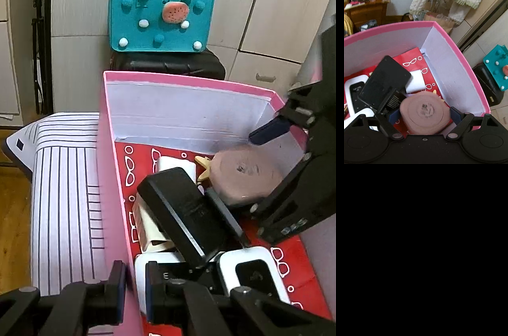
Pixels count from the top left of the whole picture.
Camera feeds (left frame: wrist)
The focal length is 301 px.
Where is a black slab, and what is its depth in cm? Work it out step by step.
Pixel: (182, 216)
Edges: (154, 173), (216, 254)
Size in pixels = sqrt((216 - 154)^2 + (254 - 173)^2) = 102 px
True size ≈ 9.3 cm
Depth = focal length * true size / size in pixels = 301 * 9.3 / 102 = 27.4 cm
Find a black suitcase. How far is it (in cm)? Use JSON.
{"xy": [170, 64], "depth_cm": 83.7}
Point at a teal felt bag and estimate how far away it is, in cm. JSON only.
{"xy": [162, 16], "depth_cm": 72.0}
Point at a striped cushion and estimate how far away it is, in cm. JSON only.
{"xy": [66, 192], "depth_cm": 31.9}
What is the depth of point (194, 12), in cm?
74.6
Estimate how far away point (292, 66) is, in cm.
111.4
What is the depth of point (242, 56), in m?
1.070
